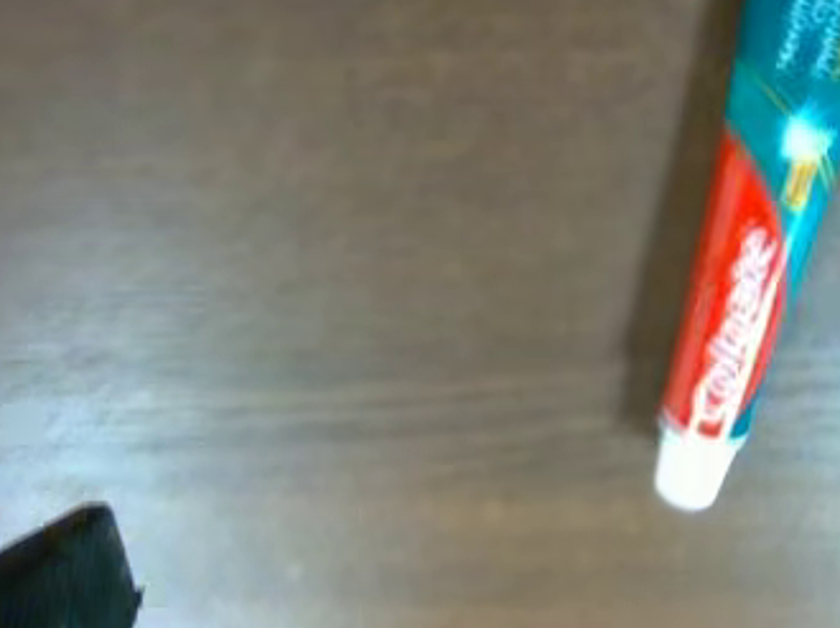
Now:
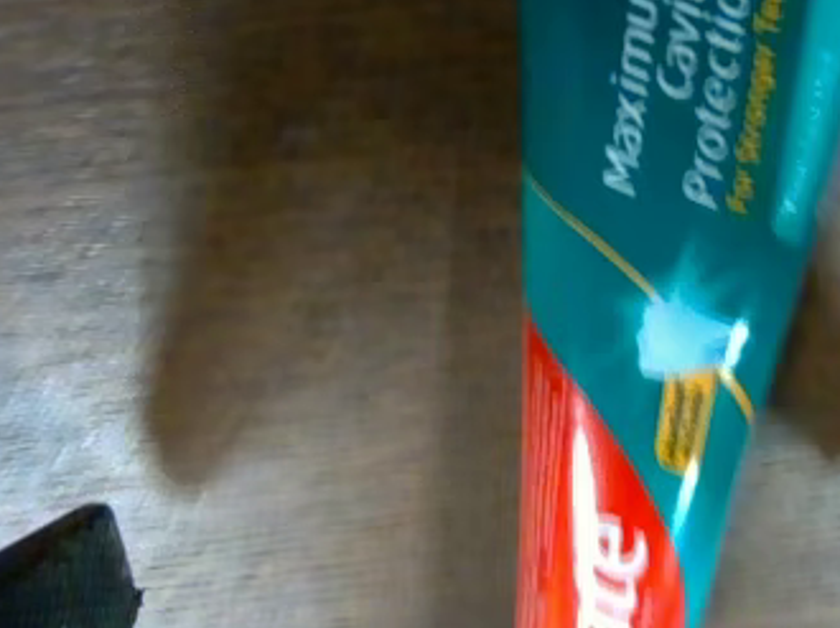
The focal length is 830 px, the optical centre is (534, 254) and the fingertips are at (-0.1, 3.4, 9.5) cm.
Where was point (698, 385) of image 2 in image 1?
[808, 164]
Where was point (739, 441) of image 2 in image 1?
[822, 198]
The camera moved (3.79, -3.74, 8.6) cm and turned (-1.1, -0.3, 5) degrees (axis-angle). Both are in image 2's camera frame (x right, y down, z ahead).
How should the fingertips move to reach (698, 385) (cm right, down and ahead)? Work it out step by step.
In image 1: (808, 164)
Lens distortion: small
With the camera's turn undone = (808, 164) rotated by (1.1, 0.3, -5) degrees = (804, 124)
Disparity in y = 124 - 385 = -261 px
Pixels from centre = 124 - 254 = -130 px
Depth = (focal length * move down - pixels from centre * move ahead) / disparity = (830 * (-3.74) - (-130) * 8.6) / (-261) = (-3104.2 - (-1118)) / (-261) = -1986.2 / (-261) = 7.6 cm
Right of the camera = (x - centre x) * depth / focal length = (698 - 534) * 7.6 / 830 = 1.5 cm
Down from the camera = (y - centre y) * depth / focal length = (385 - 254) * 7.6 / 830 = 1.2 cm
Offset = (right, down, depth) - fingertips = (1.5, 1.2, 7.6) - (-0.1, 3.4, 9.5) = (1.6, -2.2, -1.9) cm
If I closed now, would that point be between the fingertips? no
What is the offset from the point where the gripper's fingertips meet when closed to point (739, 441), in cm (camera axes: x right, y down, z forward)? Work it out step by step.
In image 1: (822, 198)
Lens distortion: small
With the camera's turn undone = (822, 198) rotated by (1.1, 0.3, -5) degrees = (821, 157)
Disparity in y = 157 - 441 = -284 px
Pixels from centre = 157 - 254 = -97 px
Depth = (focal length * move down - pixels from centre * move ahead) / disparity = (830 * (-3.74) - (-97) * 8.6) / (-284) = (-3104.2 - (-834.2)) / (-284) = -2270 / (-284) = 8.0 cm
Right of the camera = (x - centre x) * depth / focal length = (739 - 534) * 8.0 / 830 = 2.0 cm
Down from the camera = (y - centre y) * depth / focal length = (441 - 254) * 8.0 / 830 = 1.8 cm
Offset = (right, down, depth) - fingertips = (2.0, 1.8, 8.0) - (-0.1, 3.4, 9.5) = (2.1, -1.6, -1.5) cm
If I closed now, would that point be between the fingertips? no
